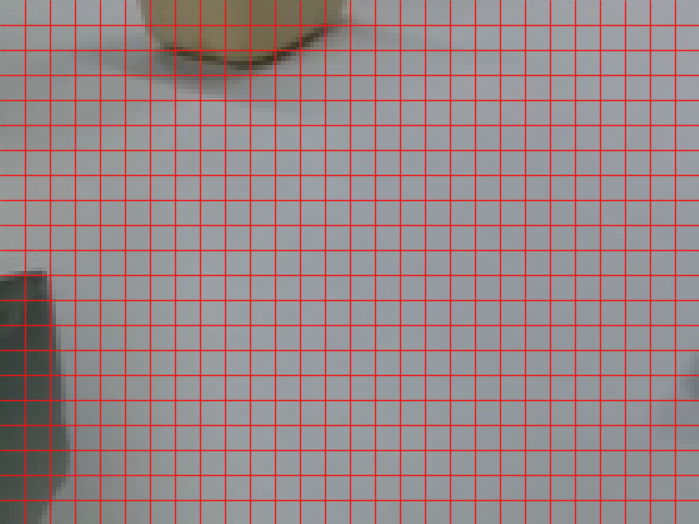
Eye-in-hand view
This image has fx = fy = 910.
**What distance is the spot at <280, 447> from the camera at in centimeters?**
22.5 centimetres

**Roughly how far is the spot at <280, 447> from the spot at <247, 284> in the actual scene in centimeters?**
7.0 centimetres

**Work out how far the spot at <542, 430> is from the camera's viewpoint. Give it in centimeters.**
21.5 centimetres

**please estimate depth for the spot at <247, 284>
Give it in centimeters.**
28.1 centimetres

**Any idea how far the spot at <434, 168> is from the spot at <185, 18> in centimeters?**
16.0 centimetres

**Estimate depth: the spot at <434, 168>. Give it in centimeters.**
32.1 centimetres

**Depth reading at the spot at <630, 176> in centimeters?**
29.9 centimetres

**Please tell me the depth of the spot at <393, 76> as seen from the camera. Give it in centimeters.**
38.9 centimetres

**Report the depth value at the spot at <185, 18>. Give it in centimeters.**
41.5 centimetres

